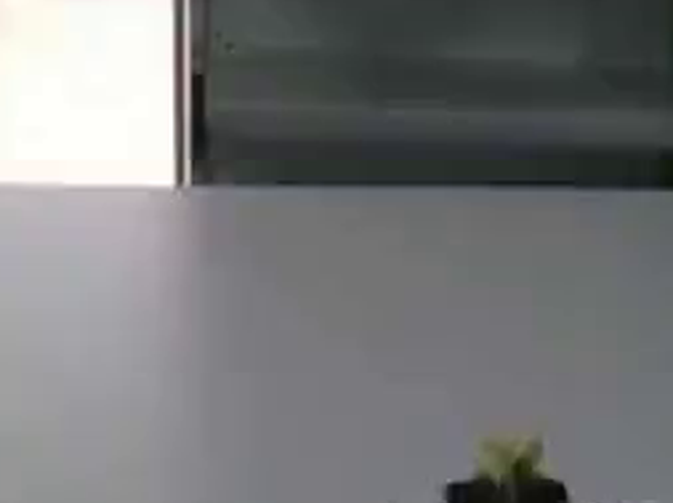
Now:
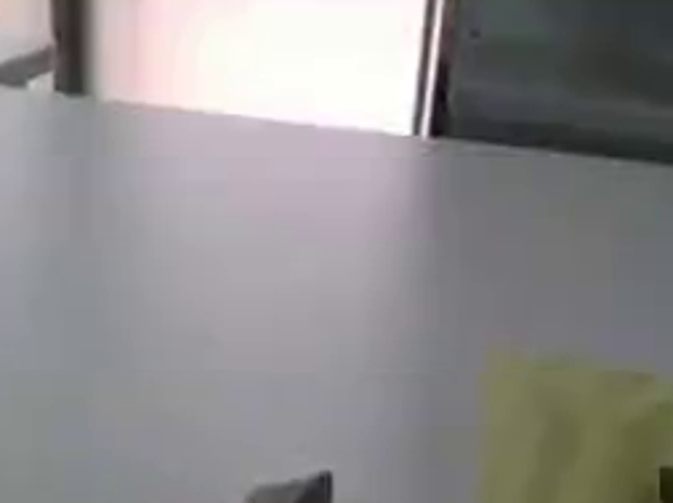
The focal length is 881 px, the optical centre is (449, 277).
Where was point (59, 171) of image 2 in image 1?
out of view
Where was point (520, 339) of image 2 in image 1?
[296, 413]
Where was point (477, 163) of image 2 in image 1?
[240, 210]
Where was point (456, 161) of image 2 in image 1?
[217, 210]
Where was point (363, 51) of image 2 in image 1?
[110, 67]
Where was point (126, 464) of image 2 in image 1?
out of view
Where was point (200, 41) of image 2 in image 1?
out of view
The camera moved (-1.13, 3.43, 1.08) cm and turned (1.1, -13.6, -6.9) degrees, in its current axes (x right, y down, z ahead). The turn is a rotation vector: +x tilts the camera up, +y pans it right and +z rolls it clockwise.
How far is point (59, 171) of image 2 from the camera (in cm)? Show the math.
Match in image 1: out of view, so can't triangulate
Depth: about 45.7 cm
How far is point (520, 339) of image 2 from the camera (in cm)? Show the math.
Match in image 1: (296, 413)
Lens distortion: small
Corrected for the turn = (296, 413) rotated by (-1.1, 13.6, 6.9) degrees = (490, 422)
Disparity in y = 422 - 339 = 83 px
Pixels from centre = 422 - 277 = 145 px
Depth = (focal length * move down - pixels from centre * move ahead) / disparity = (881 * 3.43 - 145 * 1.08) / 83 = (3021.83 - 156.6) / 83 = 2865.23 / 83 = 34.5 cm
